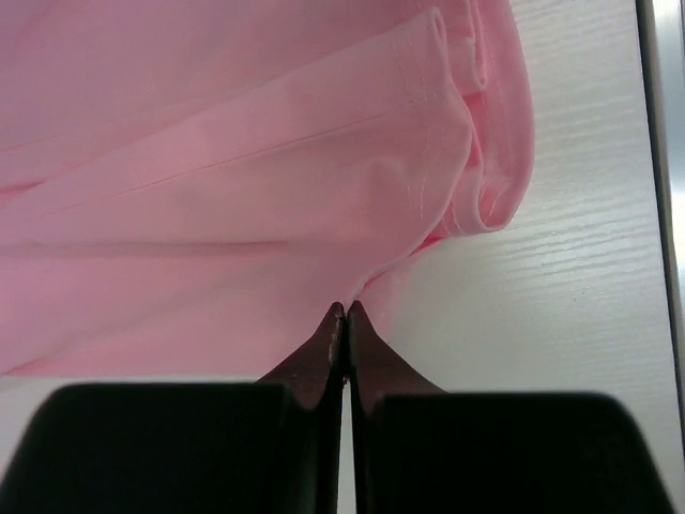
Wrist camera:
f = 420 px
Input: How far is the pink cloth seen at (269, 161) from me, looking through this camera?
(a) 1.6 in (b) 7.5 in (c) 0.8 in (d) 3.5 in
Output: b
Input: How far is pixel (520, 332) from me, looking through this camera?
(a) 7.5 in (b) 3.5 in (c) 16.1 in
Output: a
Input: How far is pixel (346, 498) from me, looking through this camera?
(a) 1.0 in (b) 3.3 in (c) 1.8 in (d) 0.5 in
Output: b
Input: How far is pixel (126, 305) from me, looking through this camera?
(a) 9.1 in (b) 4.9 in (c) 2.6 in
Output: a
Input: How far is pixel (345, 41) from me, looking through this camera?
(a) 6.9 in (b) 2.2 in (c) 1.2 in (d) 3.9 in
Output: a
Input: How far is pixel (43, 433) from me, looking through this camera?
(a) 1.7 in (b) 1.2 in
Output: b
